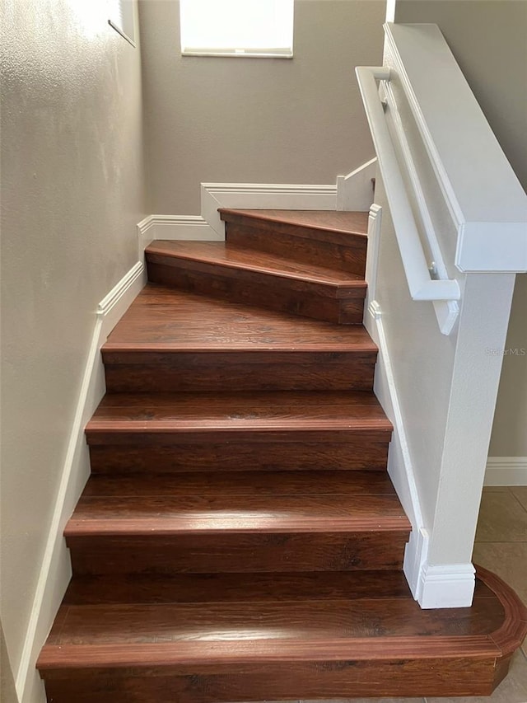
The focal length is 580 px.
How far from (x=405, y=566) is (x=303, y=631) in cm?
40

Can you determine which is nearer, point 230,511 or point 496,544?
point 230,511

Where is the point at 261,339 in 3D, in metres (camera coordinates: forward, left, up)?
(2.20, 0.01, 0.05)

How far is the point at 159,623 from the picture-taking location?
60.6 inches

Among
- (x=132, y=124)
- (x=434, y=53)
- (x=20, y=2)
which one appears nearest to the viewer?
(x=20, y=2)

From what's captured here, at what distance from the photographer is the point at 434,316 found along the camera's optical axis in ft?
5.09

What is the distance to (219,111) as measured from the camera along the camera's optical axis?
3.07 metres

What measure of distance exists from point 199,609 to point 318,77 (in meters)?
2.63

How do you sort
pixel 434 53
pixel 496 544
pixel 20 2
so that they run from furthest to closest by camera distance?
pixel 496 544 → pixel 434 53 → pixel 20 2

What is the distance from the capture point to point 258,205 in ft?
10.5

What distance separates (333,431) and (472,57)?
4.03ft

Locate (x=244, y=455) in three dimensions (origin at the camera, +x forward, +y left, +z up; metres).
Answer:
(1.94, 0.06, -0.35)

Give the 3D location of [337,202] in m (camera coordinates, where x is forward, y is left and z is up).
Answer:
(3.17, -0.40, 0.82)

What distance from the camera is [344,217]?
9.50 feet

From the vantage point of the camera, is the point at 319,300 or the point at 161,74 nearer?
the point at 319,300

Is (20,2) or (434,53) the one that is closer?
(20,2)

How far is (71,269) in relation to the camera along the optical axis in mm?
1730

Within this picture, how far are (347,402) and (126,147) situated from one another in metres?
1.48

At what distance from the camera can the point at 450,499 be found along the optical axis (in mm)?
1551

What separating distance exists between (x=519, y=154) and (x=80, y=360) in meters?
1.54

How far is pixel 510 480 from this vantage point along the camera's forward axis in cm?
247

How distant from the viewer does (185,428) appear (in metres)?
1.88

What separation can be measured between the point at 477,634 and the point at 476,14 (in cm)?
176
